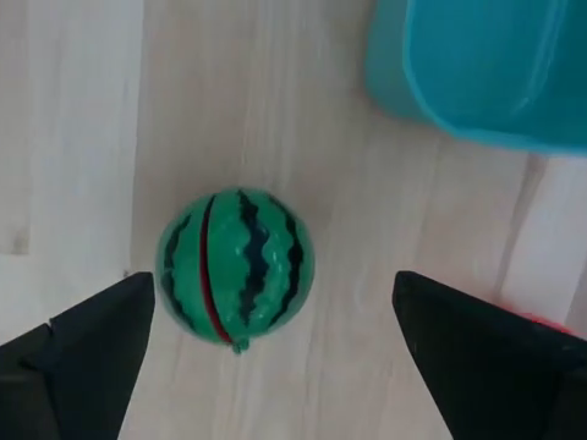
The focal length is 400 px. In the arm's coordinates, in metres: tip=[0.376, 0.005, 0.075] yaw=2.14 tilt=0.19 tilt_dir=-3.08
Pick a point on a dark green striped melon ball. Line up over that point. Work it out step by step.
Dark green striped melon ball: pixel (234, 249)
Spot straight below the gripper: (265, 267)
Gap right in the image ≈ -0.010 m
Gap up in the image ≈ 0.006 m
Image right, in the arm's axes = (cos(yaw), sin(yaw)) = (cos(2.14), sin(2.14)) = (-0.539, 0.842)
Image up, in the arm's axes = (-sin(yaw), cos(yaw)) = (-0.842, -0.539)
Move = gap right · image right + gap up · image up = -0.010 · (-0.539, 0.842) + 0.006 · (-0.842, -0.539) = (0.000, -0.012) m
Target = tip + move = (0.376, 0.005) + (0.000, -0.012) = (0.376, -0.007) m
Length of the move = √(0.000² + (-0.012)²) = 0.012 m
Lined up to begin with (within 0.02 m)? 0.012 < 0.02, so yes
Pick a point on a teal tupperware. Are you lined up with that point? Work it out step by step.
Teal tupperware: pixel (503, 69)
Spot straight below the gripper: (265, 267)
Gap right in the image ≈ 0.118 m
Gap up in the image ≈ 0.077 m
Image right, in the arm's axes = (cos(yaw), sin(yaw)) = (cos(2.14), sin(2.14)) = (-0.539, 0.842)
Image up, in the arm's axes = (-sin(yaw), cos(yaw)) = (-0.842, -0.539)
Move = gap right · image right + gap up · image up = 0.118 · (-0.539, 0.842) + 0.077 · (-0.842, -0.539) = (-0.128, 0.058) m
Target = tip + move = (0.376, 0.005) + (-0.128, 0.058) = (0.248, 0.063) m
Length of the move = √((-0.128)² + 0.058²) = 0.141 m
Lined up (within 0.02 m)? 0.141 ≥ 0.02, so no
